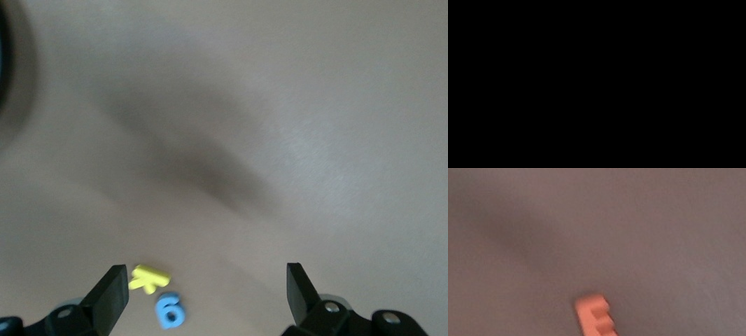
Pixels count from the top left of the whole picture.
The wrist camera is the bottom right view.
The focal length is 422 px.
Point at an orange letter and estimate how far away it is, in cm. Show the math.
Pixel: (598, 321)
Edges: (581, 327), (611, 318)
Size in the image = √((611 − 581)² + (327 − 318)²) = 31 px
True size ≈ 2.1 cm
Depth = focal length × true size ÷ size in the image = 422 × 2.1 ÷ 31 = 28.6 cm
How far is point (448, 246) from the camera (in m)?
0.28
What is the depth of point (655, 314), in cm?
28.2
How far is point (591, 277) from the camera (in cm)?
28.0
